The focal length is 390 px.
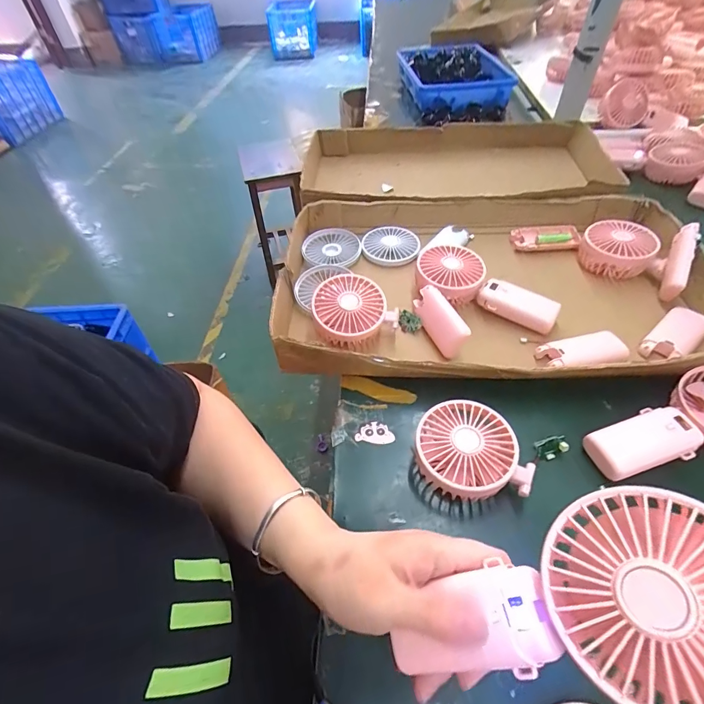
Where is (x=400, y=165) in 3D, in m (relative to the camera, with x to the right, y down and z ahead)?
(0.100, -0.384, 0.793)

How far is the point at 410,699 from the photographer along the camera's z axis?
0.886ft

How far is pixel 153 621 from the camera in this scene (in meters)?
0.187

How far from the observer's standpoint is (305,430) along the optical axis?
48.17 inches

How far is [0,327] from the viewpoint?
174 mm

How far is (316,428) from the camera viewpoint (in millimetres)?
1228

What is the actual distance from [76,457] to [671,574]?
0.869ft

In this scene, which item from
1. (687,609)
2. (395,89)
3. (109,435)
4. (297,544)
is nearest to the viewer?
(687,609)

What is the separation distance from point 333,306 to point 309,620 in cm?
30.7

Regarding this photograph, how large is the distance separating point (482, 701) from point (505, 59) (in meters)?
1.514

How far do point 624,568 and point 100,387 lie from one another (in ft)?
0.872

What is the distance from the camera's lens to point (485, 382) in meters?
0.436

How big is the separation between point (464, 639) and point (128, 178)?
2.374 meters

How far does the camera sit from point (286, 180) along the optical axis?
1.361 metres

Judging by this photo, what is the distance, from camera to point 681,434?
35.0 centimetres

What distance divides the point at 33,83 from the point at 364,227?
2.511 metres

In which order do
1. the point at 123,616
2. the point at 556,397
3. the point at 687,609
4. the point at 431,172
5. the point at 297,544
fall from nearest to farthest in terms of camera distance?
the point at 687,609 < the point at 123,616 < the point at 297,544 < the point at 556,397 < the point at 431,172

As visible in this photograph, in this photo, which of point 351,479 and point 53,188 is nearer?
point 351,479

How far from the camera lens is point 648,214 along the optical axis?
0.547 m

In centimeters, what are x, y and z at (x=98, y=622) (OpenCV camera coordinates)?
(-11.1, 11.8, 16.8)

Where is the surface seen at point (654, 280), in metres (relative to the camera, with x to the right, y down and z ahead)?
(0.406, -0.096, 0.519)

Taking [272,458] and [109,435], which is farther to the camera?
[272,458]

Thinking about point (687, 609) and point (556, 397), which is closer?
point (687, 609)
